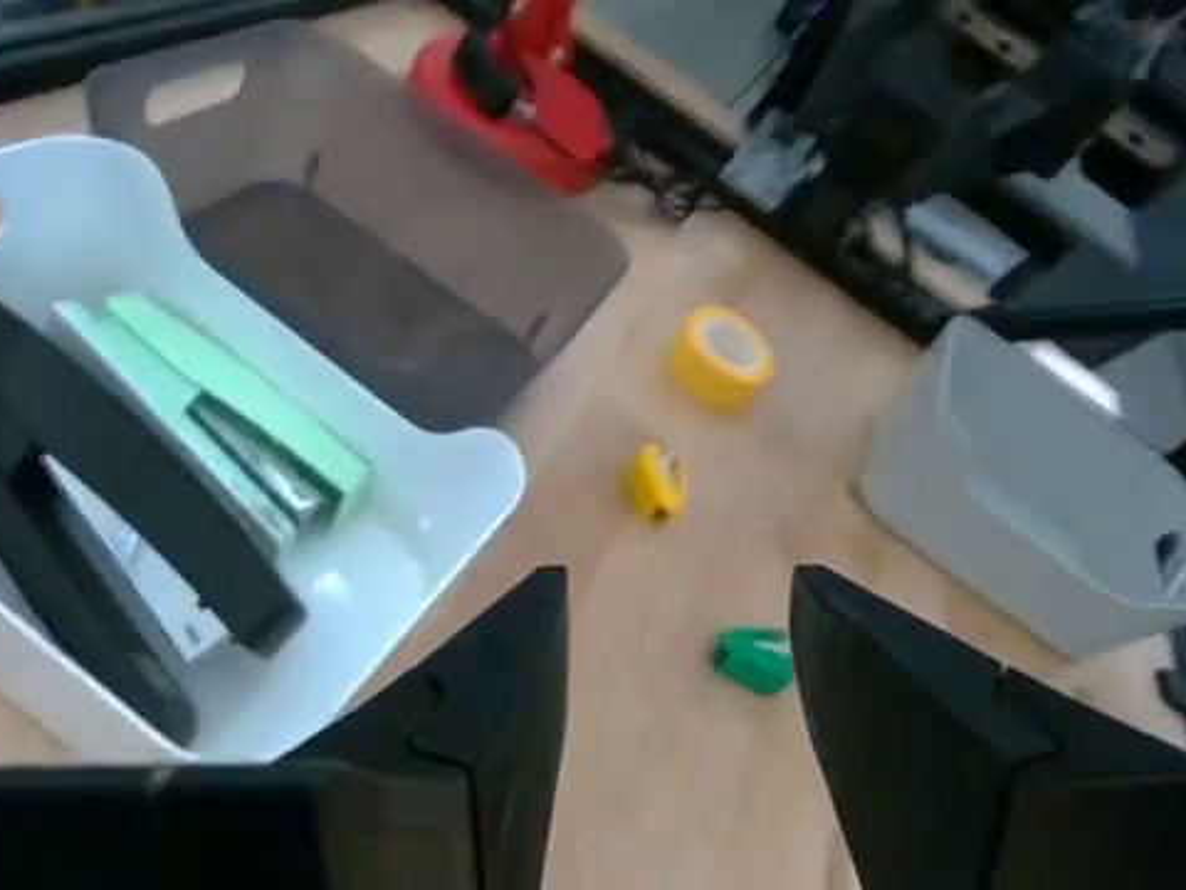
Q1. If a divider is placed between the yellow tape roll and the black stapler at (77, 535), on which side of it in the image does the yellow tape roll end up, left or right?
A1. Right.

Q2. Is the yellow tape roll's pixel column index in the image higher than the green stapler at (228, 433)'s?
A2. Yes.

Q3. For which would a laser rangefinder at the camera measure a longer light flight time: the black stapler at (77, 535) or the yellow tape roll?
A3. The yellow tape roll.

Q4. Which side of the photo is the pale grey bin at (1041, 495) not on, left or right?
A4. Left.

